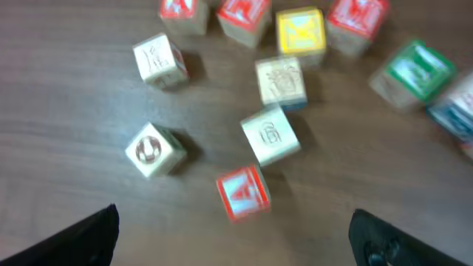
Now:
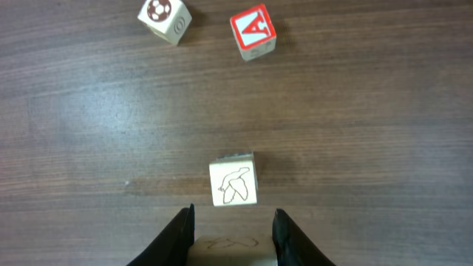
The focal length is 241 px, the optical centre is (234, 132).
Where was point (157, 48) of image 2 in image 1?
hidden
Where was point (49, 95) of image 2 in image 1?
[31, 186]
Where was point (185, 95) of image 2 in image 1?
[161, 230]
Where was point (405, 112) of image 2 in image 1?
out of view
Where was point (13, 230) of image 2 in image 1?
out of view
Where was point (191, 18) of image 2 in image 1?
[185, 154]
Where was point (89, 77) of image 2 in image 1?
[73, 180]
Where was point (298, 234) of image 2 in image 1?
on the gripper
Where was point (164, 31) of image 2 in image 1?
[147, 175]
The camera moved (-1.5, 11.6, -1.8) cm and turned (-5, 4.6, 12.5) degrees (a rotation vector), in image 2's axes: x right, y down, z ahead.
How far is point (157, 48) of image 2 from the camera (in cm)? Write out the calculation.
Same point in image 1: hidden, so can't triangulate
Depth by eye ≈ 23.2 cm
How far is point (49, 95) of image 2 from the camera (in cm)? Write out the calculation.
Same point in image 1: (31, 186)
Lens distortion: small
Without the rotation = (31, 186) rotated by (5, -4.6, -12.5) degrees = (17, 214)
Disparity in y = 214 − 95 = 119 px
Pixels from centre = 214 − 132 = 82 px
Depth = (focal length × move down − pixels from centre × move ahead) / disparity = (241 × 11.6 − 82 × (-1.8)) / 119 = (2795.6 − (-147.6)) / 119 = 2943.2 / 119 = 24.7 cm
